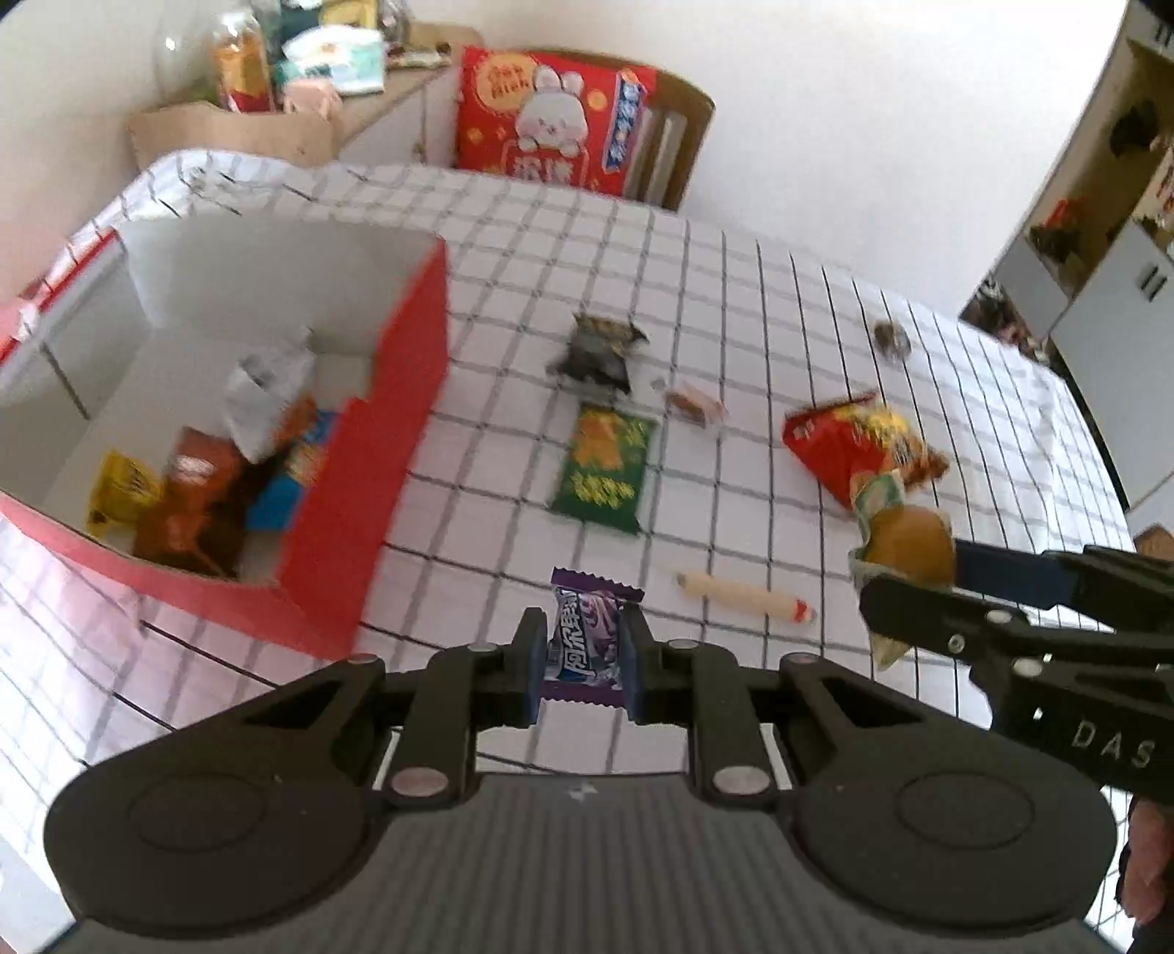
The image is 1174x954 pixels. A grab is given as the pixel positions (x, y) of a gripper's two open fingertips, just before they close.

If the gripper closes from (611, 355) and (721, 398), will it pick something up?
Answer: No

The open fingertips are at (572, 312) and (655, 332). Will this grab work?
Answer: No

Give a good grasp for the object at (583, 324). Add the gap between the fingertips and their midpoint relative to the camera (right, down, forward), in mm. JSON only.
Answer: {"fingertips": [[555, 346], [638, 372]], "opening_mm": 61, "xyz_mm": [10, -90, 374]}

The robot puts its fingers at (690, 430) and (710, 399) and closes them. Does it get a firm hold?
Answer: Yes

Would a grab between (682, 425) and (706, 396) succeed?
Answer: Yes

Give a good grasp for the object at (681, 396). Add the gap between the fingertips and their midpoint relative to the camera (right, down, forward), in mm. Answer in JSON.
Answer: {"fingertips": [[671, 423], [729, 402]], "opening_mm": 53, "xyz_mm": [82, -52, 366]}

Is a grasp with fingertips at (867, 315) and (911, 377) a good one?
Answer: Yes

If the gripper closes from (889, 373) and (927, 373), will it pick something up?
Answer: No

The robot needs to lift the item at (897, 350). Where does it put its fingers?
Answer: [[854, 318], [921, 374]]

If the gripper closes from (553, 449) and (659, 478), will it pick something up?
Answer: Yes

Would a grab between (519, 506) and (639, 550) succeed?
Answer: No

